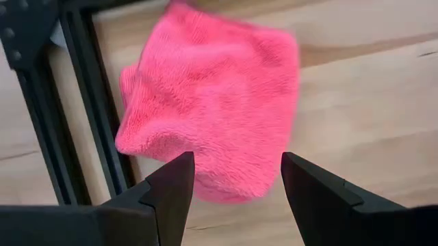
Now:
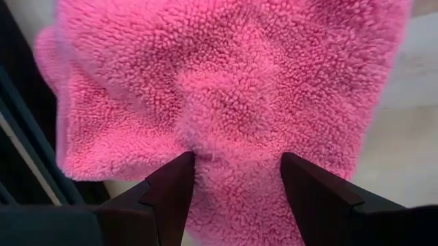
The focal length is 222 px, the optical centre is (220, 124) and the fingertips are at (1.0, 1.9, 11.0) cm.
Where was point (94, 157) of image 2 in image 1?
[138, 135]
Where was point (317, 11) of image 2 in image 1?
[261, 62]
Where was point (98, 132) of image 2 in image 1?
[144, 121]
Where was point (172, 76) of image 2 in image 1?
[193, 89]
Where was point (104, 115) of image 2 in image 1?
[150, 111]
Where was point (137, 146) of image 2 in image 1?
[165, 126]
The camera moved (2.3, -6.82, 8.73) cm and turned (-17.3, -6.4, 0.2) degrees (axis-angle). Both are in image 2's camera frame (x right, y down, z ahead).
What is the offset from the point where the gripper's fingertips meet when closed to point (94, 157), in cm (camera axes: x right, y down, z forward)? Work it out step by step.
Same point in image 1: (138, 135)
Lens distortion: small
Corrected for the turn = (138, 135) rotated by (17.3, 6.4, -0.2) degrees = (163, 68)
Shift in y = 68 - 157 = -89 px
Pixels from centre = 68 - 124 = -56 px
Depth = (focal length * move down - pixels from centre * move ahead) / shift = (222 * (-6.82) - (-56) * 8.73) / (-89) = (-1514.04 - (-488.88)) / (-89) = -1025.16 / (-89) = 11.5 cm
Right of the camera = (x - centre x) * depth / focal length = (94 - 220) * 11.5 / 222 = -6.5 cm
Down from the camera = (y - centre y) * depth / focal length = (157 - 124) * 11.5 / 222 = 1.7 cm
From the fingertips = (right, down, depth) - fingertips = (-6.5, 1.7, 11.5) - (1.0, 1.9, 11.0) = (-7.5, -0.2, 0.5) cm
Between the fingers? no
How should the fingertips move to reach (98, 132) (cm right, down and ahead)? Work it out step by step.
Same point in image 1: (144, 121)
Lens distortion: small
Corrected for the turn = (144, 121) rotated by (17.3, 6.4, -0.2) degrees = (168, 53)
Shift in y = 53 - 132 = -79 px
Pixels from centre = 53 - 124 = -71 px
Depth = (focal length * move down - pixels from centre * move ahead) / shift = (222 * (-6.82) - (-71) * 8.73) / (-79) = (-1514.04 - (-619.83)) / (-79) = -894.21 / (-79) = 11.3 cm
Right of the camera = (x - centre x) * depth / focal length = (98 - 220) * 11.3 / 222 = -6.2 cm
Down from the camera = (y - centre y) * depth / focal length = (132 - 124) * 11.3 / 222 = 0.4 cm
From the fingertips = (right, down, depth) - fingertips = (-6.2, 0.4, 11.3) - (1.0, 1.9, 11.0) = (-7.2, -1.5, 0.3) cm
Between the fingers? no
